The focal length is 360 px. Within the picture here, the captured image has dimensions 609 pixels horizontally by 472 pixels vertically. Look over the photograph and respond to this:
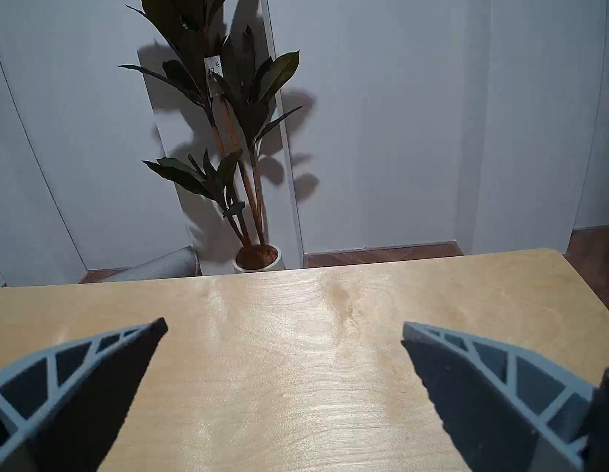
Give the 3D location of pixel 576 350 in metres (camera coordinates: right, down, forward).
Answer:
(0.309, 0.131, 0.381)

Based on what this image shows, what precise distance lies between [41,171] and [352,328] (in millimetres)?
1947

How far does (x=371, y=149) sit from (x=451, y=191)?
1.471ft

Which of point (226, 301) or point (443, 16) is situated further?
point (443, 16)

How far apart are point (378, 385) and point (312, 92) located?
1365 mm

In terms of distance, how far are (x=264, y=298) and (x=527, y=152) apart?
1.383m

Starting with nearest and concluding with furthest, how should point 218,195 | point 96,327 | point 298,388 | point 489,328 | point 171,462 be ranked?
point 171,462 → point 298,388 → point 489,328 → point 96,327 → point 218,195

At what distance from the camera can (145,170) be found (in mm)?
1703

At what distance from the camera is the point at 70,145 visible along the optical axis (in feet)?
5.372

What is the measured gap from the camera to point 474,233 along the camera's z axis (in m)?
1.626

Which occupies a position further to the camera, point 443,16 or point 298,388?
point 443,16

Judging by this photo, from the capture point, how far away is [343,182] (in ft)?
5.667

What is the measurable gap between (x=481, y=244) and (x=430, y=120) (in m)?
0.615

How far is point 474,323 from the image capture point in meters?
0.439

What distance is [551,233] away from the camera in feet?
5.269

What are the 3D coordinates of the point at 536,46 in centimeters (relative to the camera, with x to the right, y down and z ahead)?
(85.4, -68.9, 120.4)

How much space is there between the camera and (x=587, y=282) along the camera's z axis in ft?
4.823

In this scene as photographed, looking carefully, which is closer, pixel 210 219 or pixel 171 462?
pixel 171 462

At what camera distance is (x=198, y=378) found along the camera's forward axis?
16.49 inches

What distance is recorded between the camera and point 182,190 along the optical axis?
5.086 feet

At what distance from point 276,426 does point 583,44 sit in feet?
5.367

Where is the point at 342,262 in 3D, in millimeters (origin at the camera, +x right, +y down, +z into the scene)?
(192, 134, 1836)

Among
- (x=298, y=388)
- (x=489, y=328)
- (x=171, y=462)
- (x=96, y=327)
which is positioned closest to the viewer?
(x=171, y=462)
